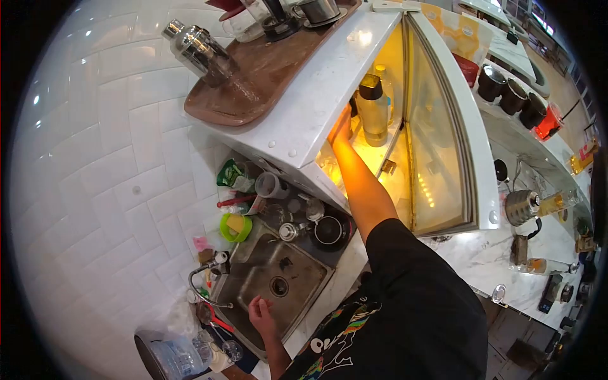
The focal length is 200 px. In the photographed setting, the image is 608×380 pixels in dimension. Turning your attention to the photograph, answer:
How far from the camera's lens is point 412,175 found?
1.937ft

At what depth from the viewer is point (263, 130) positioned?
0.252 metres

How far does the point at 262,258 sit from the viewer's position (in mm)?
876

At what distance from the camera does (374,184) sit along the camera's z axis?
389 mm

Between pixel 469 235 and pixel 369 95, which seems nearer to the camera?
pixel 369 95

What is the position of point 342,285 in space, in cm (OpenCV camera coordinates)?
(11.7, 30.4, 61.7)

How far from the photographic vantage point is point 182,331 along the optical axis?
59.1cm

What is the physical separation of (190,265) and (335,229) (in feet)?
2.213

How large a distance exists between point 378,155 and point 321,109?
1.502 ft

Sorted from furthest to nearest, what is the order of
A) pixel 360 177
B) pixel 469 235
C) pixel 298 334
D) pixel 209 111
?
pixel 298 334 > pixel 469 235 > pixel 360 177 > pixel 209 111

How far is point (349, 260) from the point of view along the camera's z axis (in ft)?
2.052

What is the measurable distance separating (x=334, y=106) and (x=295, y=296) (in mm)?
900

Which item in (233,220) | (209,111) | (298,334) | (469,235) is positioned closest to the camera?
(209,111)

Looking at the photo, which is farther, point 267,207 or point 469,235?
point 267,207

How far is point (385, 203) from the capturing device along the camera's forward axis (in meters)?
0.365

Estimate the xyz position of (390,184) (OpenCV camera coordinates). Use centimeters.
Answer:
(29.3, -4.4, 65.3)

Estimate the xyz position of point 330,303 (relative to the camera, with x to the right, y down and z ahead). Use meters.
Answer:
(0.077, 0.377, 0.615)

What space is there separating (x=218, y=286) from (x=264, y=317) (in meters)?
0.484

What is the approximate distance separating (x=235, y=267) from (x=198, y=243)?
26.0 centimetres

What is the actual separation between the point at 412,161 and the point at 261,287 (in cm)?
90.6

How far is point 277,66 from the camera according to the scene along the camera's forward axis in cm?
27.6

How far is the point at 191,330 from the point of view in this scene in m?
0.609
